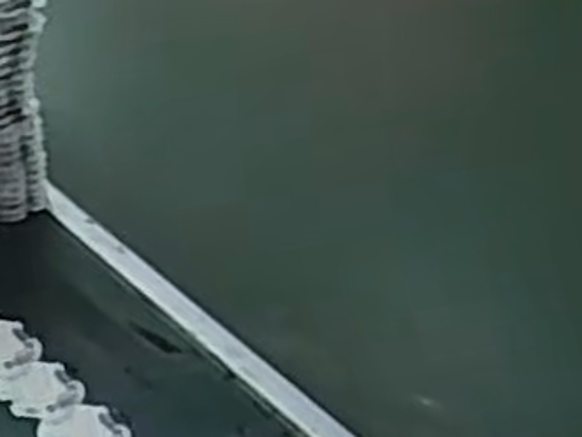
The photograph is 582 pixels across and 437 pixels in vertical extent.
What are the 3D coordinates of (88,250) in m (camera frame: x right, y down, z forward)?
(-0.143, 0.022, 0.863)

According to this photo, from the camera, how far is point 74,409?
731 millimetres

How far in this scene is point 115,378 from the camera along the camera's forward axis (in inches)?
29.70

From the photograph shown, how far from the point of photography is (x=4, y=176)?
2.796 feet

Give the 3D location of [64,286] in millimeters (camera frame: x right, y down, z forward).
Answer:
(-155, 47, 831)

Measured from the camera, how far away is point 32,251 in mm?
858

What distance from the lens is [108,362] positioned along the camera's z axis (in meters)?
0.765

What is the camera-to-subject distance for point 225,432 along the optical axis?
2.434 feet

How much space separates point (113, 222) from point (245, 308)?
1.322 feet

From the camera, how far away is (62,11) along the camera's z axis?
6.701ft

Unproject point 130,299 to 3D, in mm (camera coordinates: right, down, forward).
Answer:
(-109, 55, 832)

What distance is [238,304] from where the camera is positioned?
1721 mm

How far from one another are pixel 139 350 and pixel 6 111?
0.185 m

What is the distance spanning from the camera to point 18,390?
742mm
